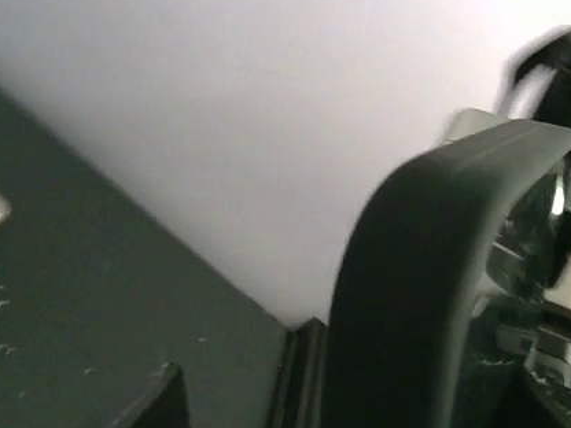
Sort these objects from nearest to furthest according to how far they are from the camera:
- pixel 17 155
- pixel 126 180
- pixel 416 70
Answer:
pixel 17 155 → pixel 416 70 → pixel 126 180

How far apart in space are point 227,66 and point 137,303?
0.929 feet

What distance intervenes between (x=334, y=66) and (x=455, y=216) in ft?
1.874

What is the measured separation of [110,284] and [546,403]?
0.496 meters

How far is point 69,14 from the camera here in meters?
0.636

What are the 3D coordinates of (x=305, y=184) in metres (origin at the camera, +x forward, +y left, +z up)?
(0.676, -0.026, 0.037)

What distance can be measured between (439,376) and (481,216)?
0.020m

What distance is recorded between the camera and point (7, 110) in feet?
1.944

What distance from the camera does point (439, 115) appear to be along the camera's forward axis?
61.4 cm

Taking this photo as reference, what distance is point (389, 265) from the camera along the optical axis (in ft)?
0.222

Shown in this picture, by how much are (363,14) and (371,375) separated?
57.3cm

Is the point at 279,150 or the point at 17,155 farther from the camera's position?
the point at 279,150

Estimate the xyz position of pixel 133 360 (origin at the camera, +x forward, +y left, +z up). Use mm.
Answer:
(488, 132, -128)

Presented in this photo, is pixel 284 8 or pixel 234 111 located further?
pixel 234 111

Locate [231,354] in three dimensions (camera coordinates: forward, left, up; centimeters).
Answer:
(58.3, 5.6, -14.9)

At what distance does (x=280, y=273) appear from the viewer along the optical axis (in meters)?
0.734

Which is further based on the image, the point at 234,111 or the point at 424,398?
the point at 234,111

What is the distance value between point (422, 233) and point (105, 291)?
491mm

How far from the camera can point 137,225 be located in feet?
2.025

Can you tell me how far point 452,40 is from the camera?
0.578 metres

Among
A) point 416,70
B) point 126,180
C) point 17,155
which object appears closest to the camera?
point 17,155

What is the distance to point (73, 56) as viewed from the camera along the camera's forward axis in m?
0.656

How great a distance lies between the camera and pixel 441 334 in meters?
0.063
